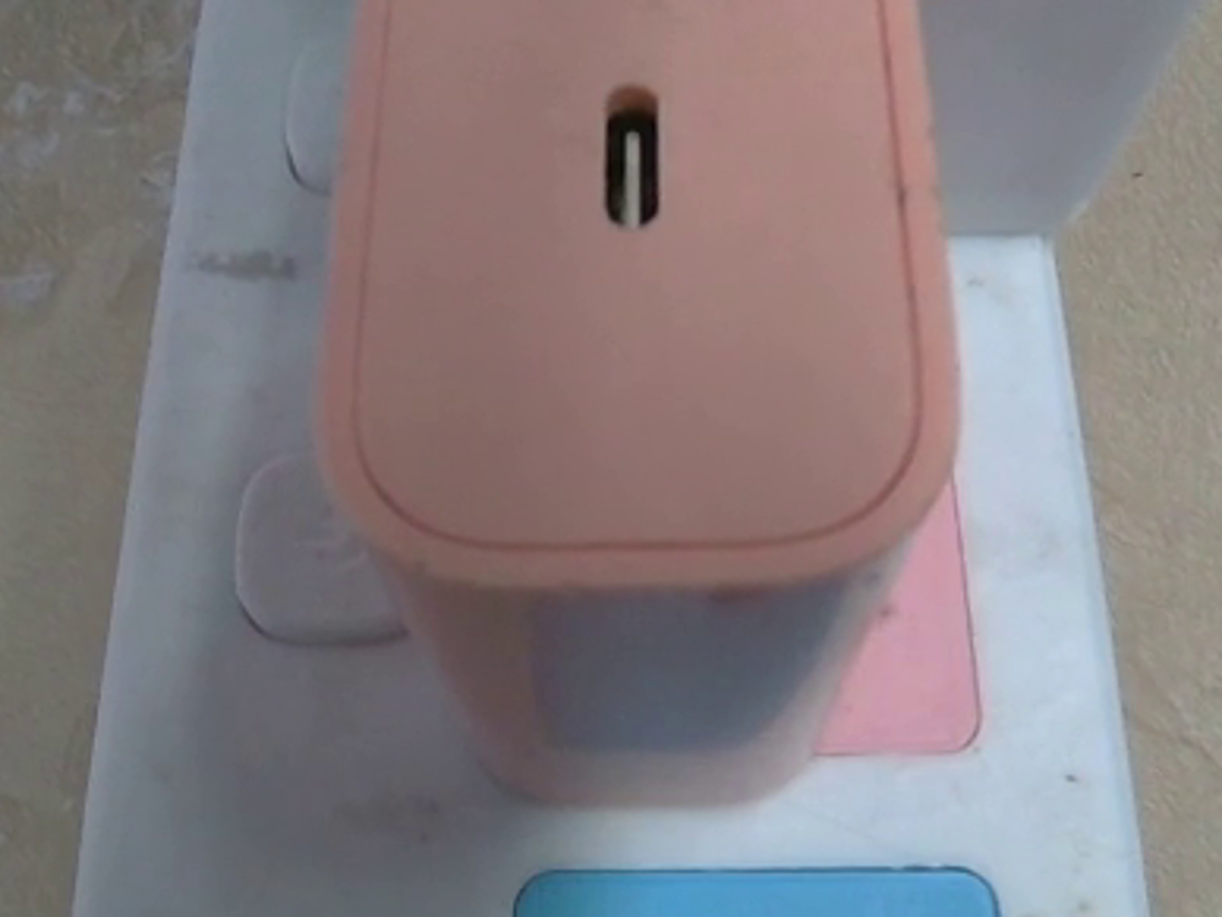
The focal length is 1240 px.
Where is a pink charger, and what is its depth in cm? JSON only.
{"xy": [640, 392], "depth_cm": 5.3}
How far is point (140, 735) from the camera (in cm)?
9.7
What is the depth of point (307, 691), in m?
0.096
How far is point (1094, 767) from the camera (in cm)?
9.1
